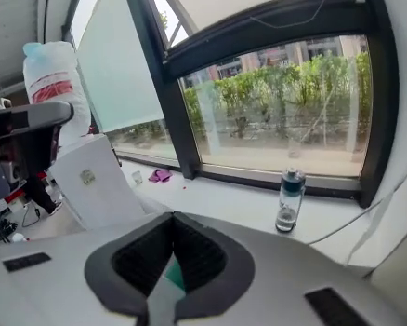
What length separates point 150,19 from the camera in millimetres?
446

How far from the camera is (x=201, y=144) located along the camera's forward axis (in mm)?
900

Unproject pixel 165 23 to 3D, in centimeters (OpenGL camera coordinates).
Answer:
(-16.6, 74.3, -52.2)

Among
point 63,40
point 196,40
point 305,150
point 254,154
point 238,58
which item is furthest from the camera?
point 63,40

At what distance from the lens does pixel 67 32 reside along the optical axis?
2.946ft

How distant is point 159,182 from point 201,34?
88.2cm

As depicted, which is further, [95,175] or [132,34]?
[132,34]

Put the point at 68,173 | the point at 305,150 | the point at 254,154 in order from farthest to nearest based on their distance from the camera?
1. the point at 254,154
2. the point at 305,150
3. the point at 68,173

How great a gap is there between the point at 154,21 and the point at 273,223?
1038 millimetres

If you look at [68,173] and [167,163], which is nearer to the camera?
[68,173]

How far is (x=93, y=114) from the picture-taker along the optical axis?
154.6cm

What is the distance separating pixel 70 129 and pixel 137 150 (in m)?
1.202

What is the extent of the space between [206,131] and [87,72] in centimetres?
177.9

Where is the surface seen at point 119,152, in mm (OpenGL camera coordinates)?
(-1129, 126, -1673)

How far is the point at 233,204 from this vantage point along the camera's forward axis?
0.655 m

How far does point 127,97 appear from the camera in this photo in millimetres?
993

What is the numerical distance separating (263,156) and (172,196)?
1.766ft

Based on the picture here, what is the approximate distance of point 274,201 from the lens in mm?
606

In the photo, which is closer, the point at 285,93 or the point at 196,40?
the point at 196,40

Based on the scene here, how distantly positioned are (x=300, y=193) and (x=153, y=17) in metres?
0.940

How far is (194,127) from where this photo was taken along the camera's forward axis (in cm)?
83.7

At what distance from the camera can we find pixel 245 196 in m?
0.680

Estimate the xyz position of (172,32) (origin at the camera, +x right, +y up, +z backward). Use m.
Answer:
(-0.139, 0.718, -0.569)
